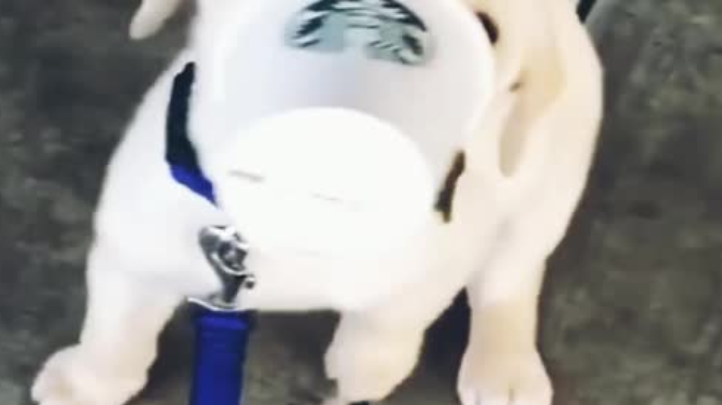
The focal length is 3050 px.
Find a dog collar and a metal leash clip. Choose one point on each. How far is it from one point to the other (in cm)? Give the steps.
Dog collar: pixel (181, 140), depth: about 155.2 cm
Metal leash clip: pixel (226, 267), depth: about 165.7 cm
Gap in the image plane: about 6.8 cm
Depth gap = 165.7 - 155.2 = 10.5 cm
Distance = sqrt(gap in the image plane^2 + depth gap^2) = sqrt(6.8^2 + 10.5^2) = 12.5 cm
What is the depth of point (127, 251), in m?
1.699
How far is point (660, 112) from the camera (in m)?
2.111
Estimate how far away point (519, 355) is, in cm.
191.8
